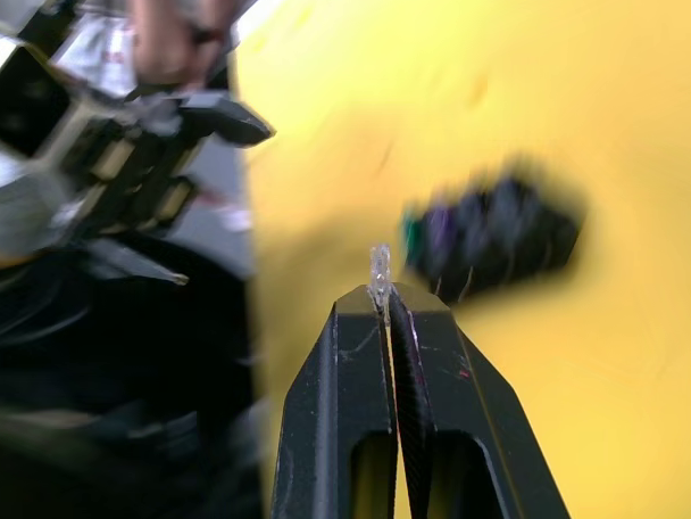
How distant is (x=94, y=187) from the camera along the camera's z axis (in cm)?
21.3

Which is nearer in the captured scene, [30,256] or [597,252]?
[597,252]

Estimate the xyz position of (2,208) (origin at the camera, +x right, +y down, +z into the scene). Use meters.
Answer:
(-0.198, -0.029, 0.254)

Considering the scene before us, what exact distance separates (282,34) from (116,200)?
0.314m

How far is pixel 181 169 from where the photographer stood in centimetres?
24.4

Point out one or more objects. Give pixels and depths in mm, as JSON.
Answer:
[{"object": "pale grey fuse", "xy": [380, 265], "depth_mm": 101}]

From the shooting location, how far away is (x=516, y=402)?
64mm

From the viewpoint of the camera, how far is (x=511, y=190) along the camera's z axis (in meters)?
0.182

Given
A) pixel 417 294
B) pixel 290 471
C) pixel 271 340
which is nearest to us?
pixel 290 471

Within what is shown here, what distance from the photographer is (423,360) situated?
0.220 feet

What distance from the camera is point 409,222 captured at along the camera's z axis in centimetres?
21.2

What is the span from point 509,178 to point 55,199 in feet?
0.702

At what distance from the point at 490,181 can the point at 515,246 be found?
0.031 metres

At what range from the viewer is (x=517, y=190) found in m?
0.180

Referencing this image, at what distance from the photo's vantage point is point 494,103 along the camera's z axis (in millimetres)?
245

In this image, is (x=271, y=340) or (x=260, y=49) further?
(x=260, y=49)

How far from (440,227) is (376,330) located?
13.0 cm

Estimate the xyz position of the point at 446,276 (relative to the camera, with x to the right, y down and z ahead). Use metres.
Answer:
(0.043, 0.007, 0.192)
